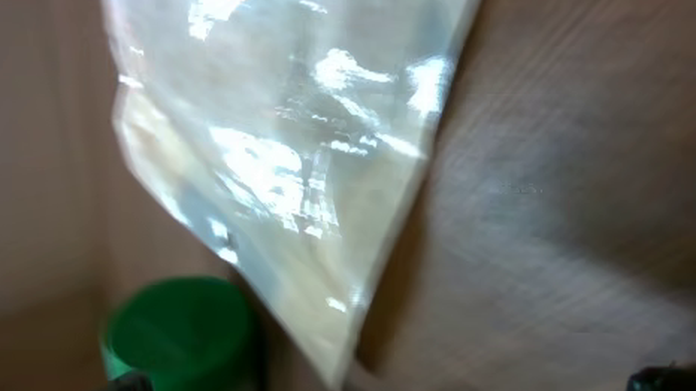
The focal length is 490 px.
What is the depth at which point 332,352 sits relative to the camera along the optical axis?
0.636 ft

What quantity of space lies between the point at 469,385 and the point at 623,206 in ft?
0.23

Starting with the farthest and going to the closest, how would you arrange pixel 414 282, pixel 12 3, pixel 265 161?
pixel 12 3 → pixel 265 161 → pixel 414 282

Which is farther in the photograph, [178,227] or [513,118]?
[178,227]

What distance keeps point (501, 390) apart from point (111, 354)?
17.3cm

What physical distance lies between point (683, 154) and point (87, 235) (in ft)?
2.73

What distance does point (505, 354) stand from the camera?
0.12 m

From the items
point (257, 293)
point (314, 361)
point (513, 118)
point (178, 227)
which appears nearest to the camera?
point (513, 118)

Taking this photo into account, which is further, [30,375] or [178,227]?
[30,375]

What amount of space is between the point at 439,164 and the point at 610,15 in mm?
51

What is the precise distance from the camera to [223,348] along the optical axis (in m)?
0.22

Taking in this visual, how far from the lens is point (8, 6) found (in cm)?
45.7

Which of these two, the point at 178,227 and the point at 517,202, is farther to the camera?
the point at 178,227

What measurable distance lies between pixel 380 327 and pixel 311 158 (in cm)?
6.1

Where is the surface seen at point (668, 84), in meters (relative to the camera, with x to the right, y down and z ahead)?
(0.051, -0.018, 0.073)

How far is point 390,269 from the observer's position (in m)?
0.15

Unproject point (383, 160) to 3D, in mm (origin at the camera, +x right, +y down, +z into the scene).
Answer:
(10, -10, 136)

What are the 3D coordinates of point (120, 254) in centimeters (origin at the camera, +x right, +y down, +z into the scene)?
(-25.9, 6.8, 57.5)

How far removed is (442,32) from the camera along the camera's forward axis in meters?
0.11

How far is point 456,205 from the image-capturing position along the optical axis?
11.8 centimetres

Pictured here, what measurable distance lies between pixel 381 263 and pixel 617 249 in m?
0.08

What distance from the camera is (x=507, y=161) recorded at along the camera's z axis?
0.10 meters

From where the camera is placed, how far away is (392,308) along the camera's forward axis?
0.15 meters
